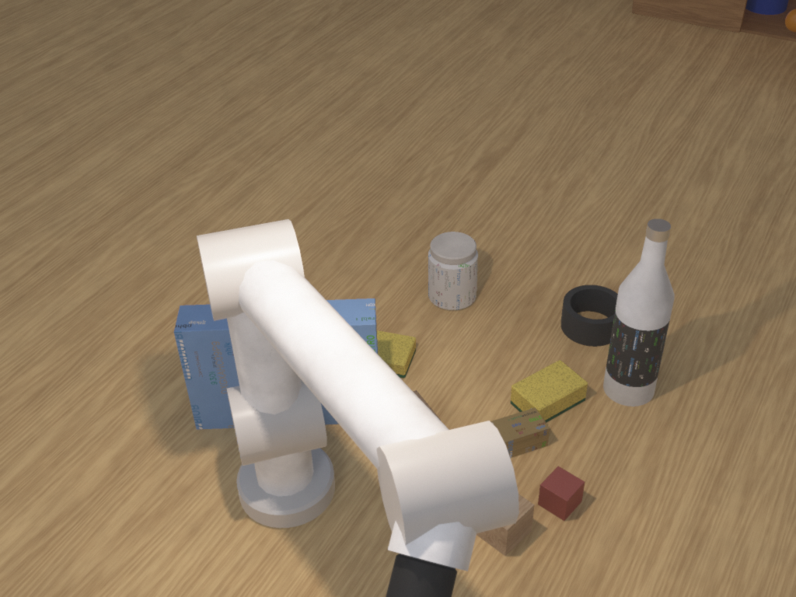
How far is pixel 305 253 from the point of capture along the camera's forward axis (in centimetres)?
171.1

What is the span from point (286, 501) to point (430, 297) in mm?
487

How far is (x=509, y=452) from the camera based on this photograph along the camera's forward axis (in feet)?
4.315

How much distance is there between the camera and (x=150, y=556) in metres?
1.211

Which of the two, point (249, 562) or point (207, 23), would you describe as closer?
point (249, 562)

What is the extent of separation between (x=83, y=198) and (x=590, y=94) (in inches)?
44.73

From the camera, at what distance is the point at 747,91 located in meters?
2.152

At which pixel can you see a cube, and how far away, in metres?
(560, 493), 1.223 metres

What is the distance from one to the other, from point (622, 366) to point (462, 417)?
0.795 ft

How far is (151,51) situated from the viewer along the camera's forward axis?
238.7 centimetres

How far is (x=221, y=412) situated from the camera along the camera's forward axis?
4.458 ft

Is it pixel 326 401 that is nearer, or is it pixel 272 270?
pixel 326 401

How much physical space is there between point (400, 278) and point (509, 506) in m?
0.832

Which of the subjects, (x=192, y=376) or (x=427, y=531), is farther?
(x=192, y=376)

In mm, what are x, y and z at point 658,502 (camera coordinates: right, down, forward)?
(349, 273, 1260)

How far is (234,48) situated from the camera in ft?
7.843

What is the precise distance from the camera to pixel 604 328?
147.7 cm

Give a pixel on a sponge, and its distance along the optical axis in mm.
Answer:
(549, 391), 1372 mm

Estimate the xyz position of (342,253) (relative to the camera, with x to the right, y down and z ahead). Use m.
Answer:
(-0.101, -0.083, 1.708)
